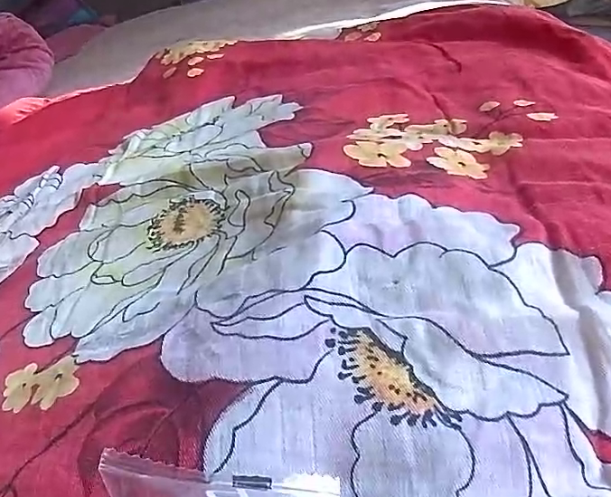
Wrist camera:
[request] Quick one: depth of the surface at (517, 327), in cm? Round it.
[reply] about 15cm
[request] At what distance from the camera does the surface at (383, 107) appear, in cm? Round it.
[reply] about 34cm
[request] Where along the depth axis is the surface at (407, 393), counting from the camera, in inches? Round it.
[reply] about 5in
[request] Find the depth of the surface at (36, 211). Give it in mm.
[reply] about 334mm
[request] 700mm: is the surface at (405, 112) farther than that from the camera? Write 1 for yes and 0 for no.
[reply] 0
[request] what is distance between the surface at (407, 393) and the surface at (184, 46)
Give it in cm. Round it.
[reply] about 54cm
